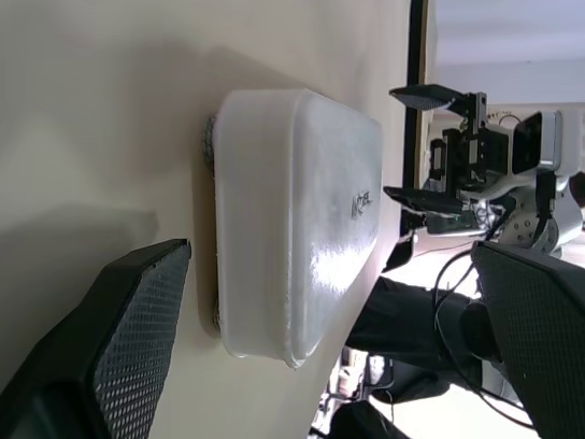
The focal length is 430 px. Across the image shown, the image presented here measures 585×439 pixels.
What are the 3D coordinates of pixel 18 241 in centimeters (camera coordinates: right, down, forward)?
(-4.8, 0.4, 7.5)

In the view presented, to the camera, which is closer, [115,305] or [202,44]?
[115,305]

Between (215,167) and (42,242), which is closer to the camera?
(42,242)

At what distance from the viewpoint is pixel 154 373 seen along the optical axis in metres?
0.078

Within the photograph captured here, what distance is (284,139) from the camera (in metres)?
0.113

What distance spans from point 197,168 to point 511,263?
0.259 ft

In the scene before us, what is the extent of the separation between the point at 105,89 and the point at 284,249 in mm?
59

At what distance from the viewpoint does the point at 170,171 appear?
0.350ft

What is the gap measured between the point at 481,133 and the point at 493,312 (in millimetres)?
265

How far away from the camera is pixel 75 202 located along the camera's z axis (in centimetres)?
8.5

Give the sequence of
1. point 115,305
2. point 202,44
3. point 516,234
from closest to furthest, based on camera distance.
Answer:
point 115,305 → point 202,44 → point 516,234

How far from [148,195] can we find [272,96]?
0.043 metres

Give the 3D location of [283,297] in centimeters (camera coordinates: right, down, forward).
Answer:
(-0.3, 2.2, 12.0)

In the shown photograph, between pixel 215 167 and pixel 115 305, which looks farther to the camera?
pixel 215 167

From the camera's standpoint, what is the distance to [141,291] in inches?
2.85

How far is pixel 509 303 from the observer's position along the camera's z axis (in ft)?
0.272

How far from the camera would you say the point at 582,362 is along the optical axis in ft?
0.204

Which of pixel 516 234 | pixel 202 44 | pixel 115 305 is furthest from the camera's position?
pixel 516 234

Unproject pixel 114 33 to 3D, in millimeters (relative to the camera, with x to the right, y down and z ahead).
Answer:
(-37, -39, 88)

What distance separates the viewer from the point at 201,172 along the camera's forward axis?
0.117m

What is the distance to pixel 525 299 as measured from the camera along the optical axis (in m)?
0.077

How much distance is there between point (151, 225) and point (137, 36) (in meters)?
0.043

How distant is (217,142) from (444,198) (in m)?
0.253
